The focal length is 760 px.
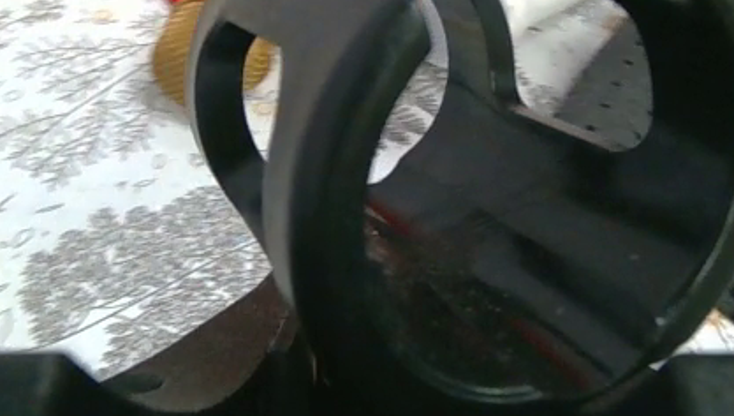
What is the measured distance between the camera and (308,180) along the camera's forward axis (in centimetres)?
6.1

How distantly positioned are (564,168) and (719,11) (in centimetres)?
2.6

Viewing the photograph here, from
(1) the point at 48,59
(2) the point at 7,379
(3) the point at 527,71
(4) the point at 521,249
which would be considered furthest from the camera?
(3) the point at 527,71

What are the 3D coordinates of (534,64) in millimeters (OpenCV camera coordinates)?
(88, -75, 388)

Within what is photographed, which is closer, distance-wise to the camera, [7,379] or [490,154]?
[7,379]

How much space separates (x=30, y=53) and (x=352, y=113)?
33.2 centimetres

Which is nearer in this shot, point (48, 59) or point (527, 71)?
point (48, 59)

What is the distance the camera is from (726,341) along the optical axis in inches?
12.07

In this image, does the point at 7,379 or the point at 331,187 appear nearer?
the point at 7,379

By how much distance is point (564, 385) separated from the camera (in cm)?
7.3

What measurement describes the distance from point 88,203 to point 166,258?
40 mm

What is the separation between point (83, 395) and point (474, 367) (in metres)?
0.046

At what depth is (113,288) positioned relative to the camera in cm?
28.8

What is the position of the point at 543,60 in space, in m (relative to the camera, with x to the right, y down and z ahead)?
(0.093, -0.078, 0.390)

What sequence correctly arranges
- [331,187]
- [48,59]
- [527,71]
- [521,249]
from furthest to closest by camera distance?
[527,71] > [48,59] > [521,249] > [331,187]

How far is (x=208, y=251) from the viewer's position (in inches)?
11.86

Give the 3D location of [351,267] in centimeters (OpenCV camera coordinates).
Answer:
(-0.1, 0.5, 6.5)

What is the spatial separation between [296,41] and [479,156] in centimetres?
3.6

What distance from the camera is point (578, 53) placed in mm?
397

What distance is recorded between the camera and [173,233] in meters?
0.303

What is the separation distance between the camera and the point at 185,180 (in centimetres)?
31.9

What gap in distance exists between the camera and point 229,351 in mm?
86
